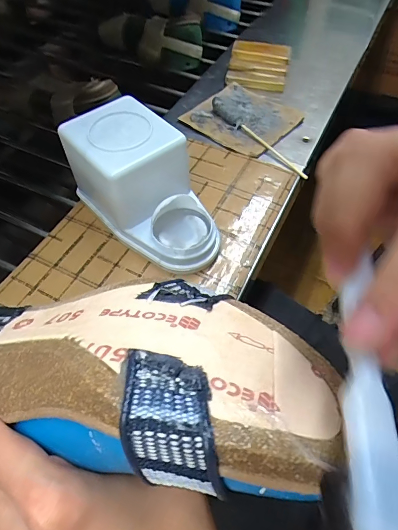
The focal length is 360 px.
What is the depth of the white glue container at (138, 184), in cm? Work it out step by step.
Opposite edges: (120, 97), (183, 274)
Actual size ≈ 20.4 cm
Size in the image = √((183 - 120)² + (274 - 97)²) = 188 px
Depth = focal length · actual size / size in the image = 360 · 20.4 / 188 = 39.1 cm
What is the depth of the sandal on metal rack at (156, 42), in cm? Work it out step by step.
Opposite edges: (98, 33), (202, 48)
Actual size ≈ 20.8 cm
Size in the image = √((202 - 98)² + (48 - 33)²) = 105 px
Depth = focal length · actual size / size in the image = 360 · 20.8 / 105 = 71.3 cm
